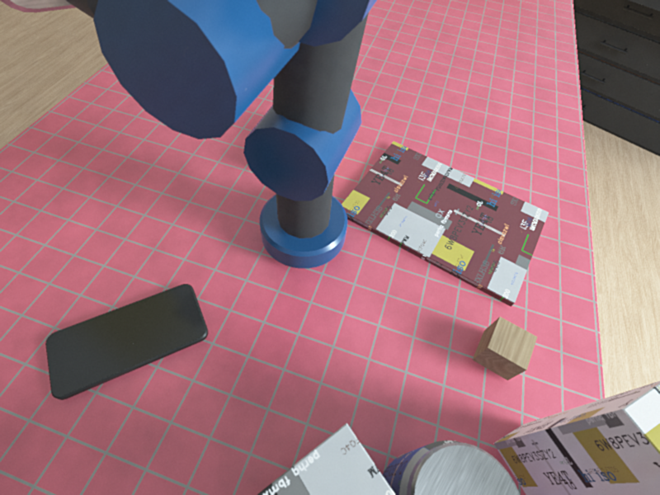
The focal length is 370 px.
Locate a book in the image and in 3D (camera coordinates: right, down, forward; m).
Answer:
(449, 220), at (0.157, -0.035, 0.494)

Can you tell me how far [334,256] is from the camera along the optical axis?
45.4cm

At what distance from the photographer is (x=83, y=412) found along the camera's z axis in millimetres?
348

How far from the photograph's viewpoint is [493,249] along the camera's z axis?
0.47 m

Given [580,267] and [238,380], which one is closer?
[238,380]

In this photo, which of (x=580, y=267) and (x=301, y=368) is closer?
(x=301, y=368)

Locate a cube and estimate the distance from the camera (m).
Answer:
(505, 349), 0.369 m

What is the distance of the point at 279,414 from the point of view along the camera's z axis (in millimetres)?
359

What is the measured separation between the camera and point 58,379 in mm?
355

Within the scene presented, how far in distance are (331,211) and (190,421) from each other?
0.876 ft

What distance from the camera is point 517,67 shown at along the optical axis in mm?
733

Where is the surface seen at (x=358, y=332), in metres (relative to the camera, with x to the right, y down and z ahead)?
(0.031, 0.093, 0.409)

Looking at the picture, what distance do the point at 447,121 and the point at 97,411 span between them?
2.013ft

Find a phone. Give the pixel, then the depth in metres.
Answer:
[123,340], 0.379 metres

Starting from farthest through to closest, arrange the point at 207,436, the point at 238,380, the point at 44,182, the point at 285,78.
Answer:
the point at 44,182
the point at 238,380
the point at 207,436
the point at 285,78

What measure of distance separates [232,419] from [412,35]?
77.6cm

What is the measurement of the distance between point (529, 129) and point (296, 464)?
63.6 centimetres

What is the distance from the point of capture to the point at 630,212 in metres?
1.43

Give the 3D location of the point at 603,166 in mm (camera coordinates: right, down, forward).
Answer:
(1139, -338, 1560)

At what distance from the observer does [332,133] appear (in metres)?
0.31
